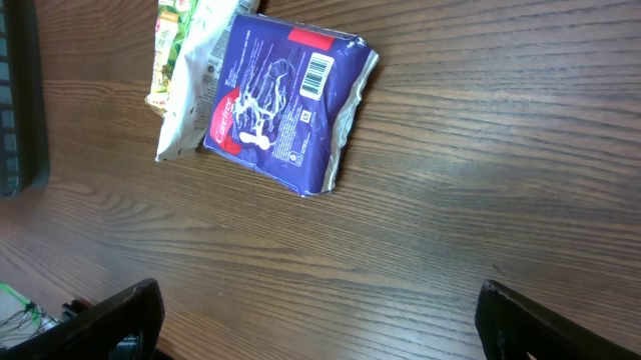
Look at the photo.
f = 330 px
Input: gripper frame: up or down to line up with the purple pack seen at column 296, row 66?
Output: The gripper should go up.
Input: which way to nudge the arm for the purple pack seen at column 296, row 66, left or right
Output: Left, I think.
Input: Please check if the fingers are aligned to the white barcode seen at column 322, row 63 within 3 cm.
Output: nope
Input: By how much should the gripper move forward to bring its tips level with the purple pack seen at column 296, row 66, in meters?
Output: 0.19 m in the pointing direction.
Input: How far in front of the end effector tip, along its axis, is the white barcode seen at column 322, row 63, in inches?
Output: Around 7 in to go.
